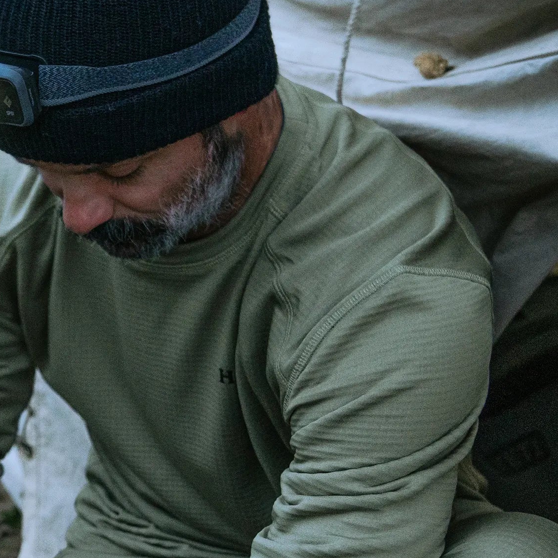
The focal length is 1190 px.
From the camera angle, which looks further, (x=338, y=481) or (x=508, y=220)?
(x=508, y=220)

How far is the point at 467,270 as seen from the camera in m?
1.76

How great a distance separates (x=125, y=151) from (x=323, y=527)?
594mm

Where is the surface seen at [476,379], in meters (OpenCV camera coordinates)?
(0.28, 0.14, 1.70)

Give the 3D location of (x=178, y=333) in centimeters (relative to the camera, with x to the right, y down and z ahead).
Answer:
(-16, 9, 191)

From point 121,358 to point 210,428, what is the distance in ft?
0.67

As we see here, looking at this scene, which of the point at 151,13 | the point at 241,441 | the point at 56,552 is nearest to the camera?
the point at 151,13

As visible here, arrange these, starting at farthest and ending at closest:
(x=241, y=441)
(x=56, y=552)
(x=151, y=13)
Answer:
(x=56, y=552), (x=241, y=441), (x=151, y=13)

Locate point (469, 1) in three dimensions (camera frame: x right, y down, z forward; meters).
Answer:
(0.33, -0.49, 2.22)

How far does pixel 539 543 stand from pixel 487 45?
938 mm

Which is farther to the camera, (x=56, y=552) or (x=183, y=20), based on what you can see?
(x=56, y=552)

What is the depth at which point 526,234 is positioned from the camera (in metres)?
2.19

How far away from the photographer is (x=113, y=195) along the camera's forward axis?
5.80 ft

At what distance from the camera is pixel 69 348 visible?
207cm

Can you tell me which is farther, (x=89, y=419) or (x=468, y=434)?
(x=89, y=419)

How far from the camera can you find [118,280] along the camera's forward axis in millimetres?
1942

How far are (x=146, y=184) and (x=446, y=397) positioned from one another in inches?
20.9

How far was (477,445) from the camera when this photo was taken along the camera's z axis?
2.22 m

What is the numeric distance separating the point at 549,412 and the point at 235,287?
702mm

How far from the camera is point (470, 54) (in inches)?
90.3

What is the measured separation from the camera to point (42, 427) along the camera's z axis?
275cm

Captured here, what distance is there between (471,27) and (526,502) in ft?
2.83

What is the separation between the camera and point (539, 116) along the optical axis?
2.13m
